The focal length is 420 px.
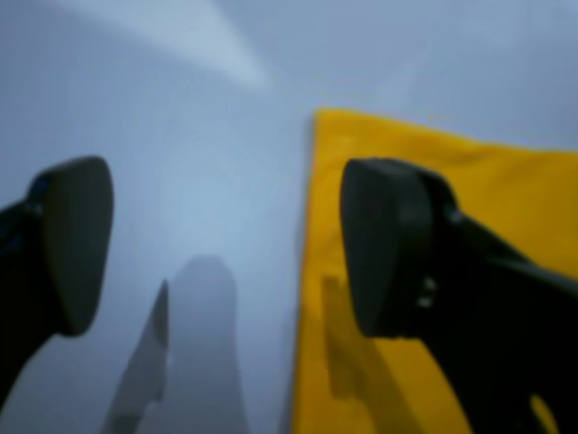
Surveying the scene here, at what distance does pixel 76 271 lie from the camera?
0.087 m

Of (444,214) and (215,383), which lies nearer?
(444,214)

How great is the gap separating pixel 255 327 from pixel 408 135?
11.5cm

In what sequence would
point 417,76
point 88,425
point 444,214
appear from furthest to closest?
point 417,76, point 88,425, point 444,214

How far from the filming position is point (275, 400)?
0.173 meters

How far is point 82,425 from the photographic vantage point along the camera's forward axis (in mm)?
163

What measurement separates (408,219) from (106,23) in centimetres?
21.2

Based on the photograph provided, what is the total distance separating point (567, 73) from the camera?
0.757 ft

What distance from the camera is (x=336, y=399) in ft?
0.572

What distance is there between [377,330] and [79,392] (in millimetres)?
136

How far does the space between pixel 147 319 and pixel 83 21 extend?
0.165 m

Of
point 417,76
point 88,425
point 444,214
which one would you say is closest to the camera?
point 444,214

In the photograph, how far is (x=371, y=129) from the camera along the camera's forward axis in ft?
0.682

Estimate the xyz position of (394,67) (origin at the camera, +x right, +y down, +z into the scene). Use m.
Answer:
(0.053, -0.077, 0.225)

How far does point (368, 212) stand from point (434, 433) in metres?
0.122

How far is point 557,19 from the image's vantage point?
0.241 m

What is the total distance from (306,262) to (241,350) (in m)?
0.046

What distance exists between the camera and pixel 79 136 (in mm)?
197

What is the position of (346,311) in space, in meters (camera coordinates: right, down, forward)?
(0.024, 0.039, 0.184)

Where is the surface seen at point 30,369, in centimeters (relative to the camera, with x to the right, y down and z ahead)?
(-10.8, 6.4, 16.6)

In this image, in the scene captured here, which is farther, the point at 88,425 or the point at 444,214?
the point at 88,425

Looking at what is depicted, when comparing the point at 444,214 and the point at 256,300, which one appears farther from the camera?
the point at 256,300

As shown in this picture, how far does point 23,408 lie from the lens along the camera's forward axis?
0.531 feet
